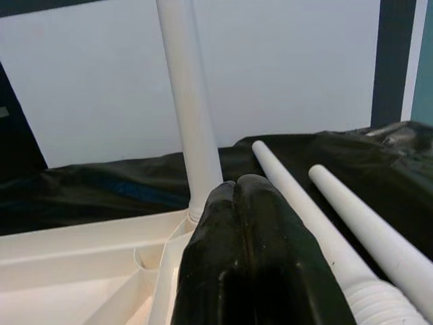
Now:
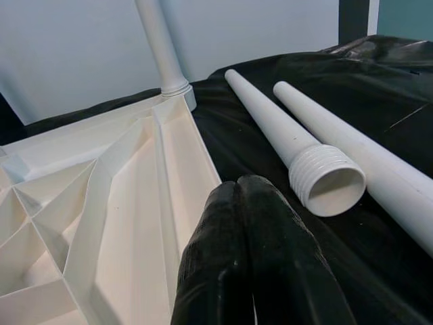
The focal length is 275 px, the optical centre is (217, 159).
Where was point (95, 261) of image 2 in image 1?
out of view
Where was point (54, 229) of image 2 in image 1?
out of view
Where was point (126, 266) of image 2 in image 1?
out of view
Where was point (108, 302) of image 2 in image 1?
out of view
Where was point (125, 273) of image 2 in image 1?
out of view
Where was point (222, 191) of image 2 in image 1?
on the gripper
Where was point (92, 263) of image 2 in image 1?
out of view
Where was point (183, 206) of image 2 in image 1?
out of view
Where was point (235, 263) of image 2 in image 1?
on the gripper
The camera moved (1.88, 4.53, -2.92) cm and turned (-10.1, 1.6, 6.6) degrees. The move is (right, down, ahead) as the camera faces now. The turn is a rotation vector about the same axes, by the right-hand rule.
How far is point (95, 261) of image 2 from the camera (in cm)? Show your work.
Same point in image 1: out of view, so can't triangulate
Depth by eye ≈ 18.6 cm
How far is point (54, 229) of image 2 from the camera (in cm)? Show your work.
Same point in image 1: out of view, so can't triangulate
Depth by eye ≈ 21.8 cm
